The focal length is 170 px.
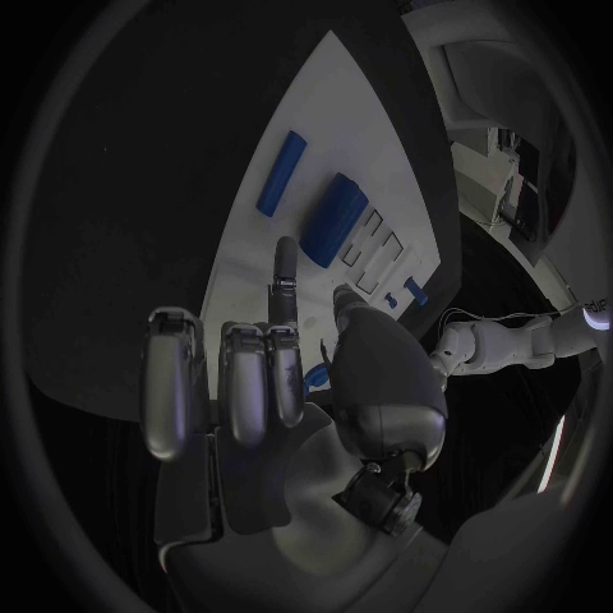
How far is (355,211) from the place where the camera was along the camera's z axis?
122 mm

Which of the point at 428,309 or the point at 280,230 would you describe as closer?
the point at 280,230

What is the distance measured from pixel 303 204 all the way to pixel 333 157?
0.137 ft

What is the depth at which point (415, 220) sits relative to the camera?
7.84 inches

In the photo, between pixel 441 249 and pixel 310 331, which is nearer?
pixel 310 331

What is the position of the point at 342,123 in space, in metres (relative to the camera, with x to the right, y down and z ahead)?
(0.032, -0.117, 0.105)

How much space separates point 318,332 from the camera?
0.778 feet

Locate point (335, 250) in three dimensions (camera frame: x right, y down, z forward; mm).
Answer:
(27, -36, 138)

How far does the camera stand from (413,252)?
22.8 cm

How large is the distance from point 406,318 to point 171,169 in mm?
484

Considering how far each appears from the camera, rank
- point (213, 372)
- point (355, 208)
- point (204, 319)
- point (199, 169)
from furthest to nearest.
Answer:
point (213, 372)
point (204, 319)
point (355, 208)
point (199, 169)

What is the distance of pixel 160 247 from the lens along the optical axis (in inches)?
4.24

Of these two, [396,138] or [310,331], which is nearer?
[396,138]

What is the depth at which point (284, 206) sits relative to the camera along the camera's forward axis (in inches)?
5.15

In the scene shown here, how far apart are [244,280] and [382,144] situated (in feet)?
0.538

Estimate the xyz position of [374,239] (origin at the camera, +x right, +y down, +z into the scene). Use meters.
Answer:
(0.079, -0.058, 0.173)

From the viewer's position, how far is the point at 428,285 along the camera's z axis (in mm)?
346

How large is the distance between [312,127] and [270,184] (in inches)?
1.94

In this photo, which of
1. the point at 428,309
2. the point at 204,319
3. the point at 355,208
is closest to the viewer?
the point at 355,208

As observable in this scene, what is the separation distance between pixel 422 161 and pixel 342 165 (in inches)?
4.69

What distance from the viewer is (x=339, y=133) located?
11.0 centimetres

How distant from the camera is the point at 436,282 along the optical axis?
0.363 metres

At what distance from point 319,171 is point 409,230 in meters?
0.158
